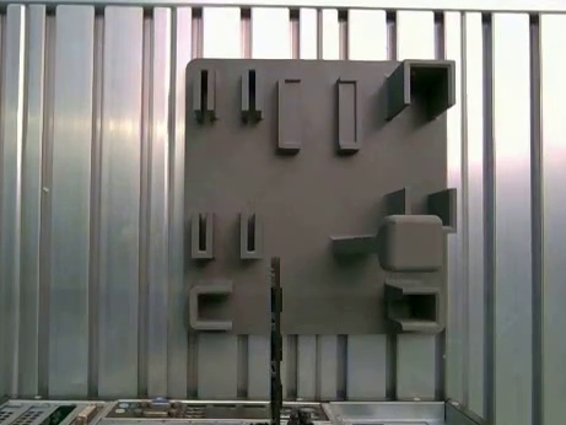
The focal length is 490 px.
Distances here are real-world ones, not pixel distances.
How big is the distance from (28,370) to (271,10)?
13.69 inches

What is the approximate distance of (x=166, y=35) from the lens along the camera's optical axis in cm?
39.4

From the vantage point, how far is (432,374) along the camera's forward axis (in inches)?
15.41

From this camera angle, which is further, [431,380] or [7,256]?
[431,380]

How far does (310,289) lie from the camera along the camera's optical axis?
0.38 m

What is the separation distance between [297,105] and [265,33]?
2.72 inches

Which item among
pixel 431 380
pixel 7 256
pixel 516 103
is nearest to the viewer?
pixel 7 256

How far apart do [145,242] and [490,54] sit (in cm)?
32.1

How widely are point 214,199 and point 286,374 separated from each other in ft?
0.49

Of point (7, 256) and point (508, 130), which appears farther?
point (508, 130)

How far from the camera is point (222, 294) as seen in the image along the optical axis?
36.7 cm

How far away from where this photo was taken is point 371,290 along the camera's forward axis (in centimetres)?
38.7

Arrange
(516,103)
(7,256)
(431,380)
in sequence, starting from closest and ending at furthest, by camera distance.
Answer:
(7,256) → (431,380) → (516,103)

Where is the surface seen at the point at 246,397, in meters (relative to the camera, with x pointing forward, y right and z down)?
(0.377, -0.029, 0.146)

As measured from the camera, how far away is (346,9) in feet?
1.35

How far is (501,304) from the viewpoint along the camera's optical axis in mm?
400

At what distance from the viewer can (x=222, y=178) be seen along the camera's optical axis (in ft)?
1.25

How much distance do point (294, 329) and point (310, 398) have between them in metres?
0.06

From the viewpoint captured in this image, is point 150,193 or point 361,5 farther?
point 361,5

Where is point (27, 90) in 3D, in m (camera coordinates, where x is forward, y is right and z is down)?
(0.379, -0.204, -0.098)

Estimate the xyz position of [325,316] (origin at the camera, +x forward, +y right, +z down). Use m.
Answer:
(0.382, 0.033, 0.082)

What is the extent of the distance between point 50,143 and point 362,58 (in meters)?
0.26

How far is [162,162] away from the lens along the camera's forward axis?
1.261ft
